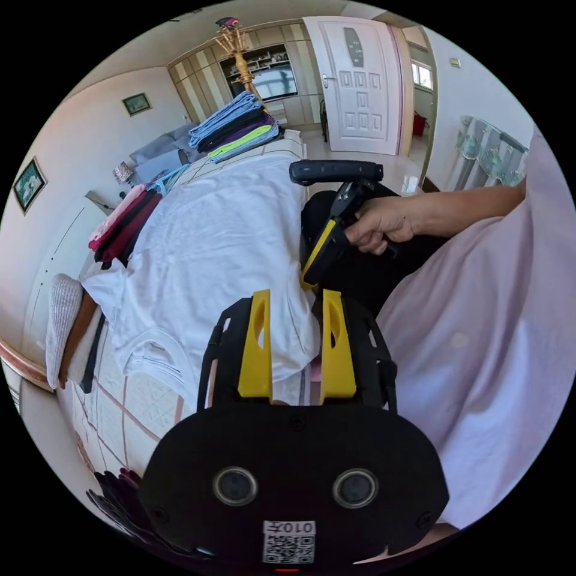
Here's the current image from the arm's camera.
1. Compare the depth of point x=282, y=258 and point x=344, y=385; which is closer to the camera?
point x=344, y=385
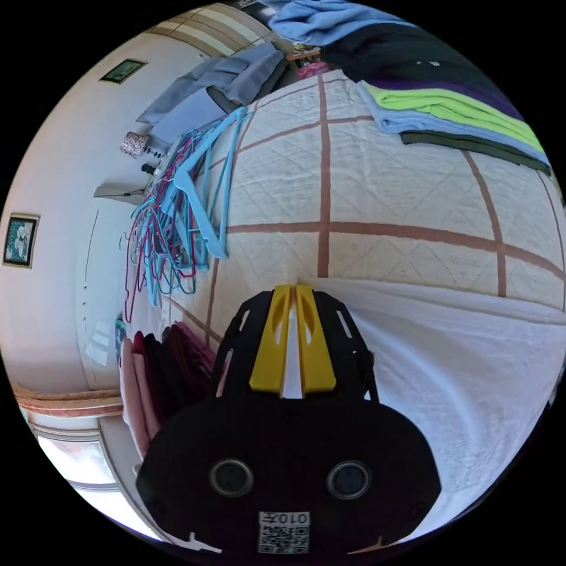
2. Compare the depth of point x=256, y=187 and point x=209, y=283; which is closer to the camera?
point x=256, y=187
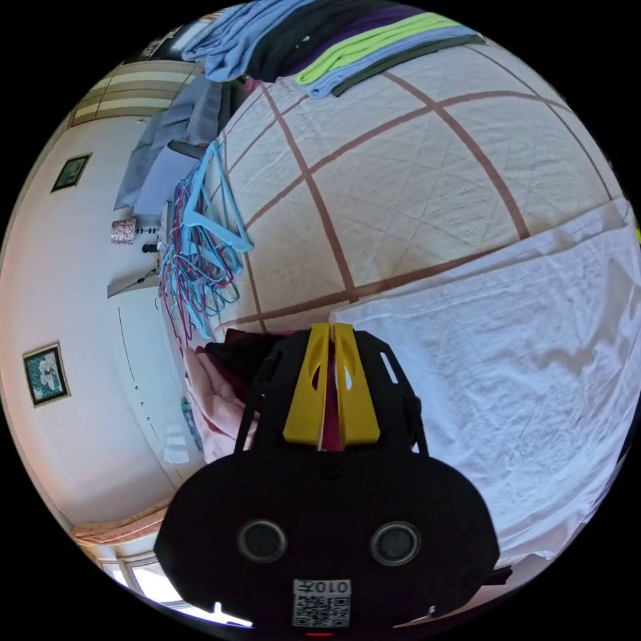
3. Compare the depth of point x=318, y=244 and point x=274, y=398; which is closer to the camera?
point x=274, y=398
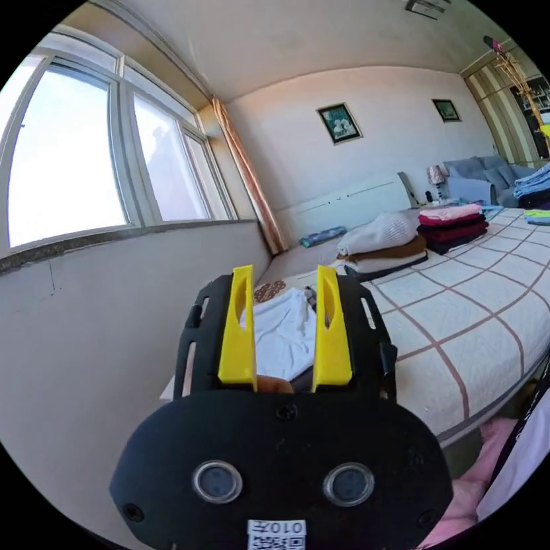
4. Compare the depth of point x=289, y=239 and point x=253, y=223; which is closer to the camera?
point x=253, y=223
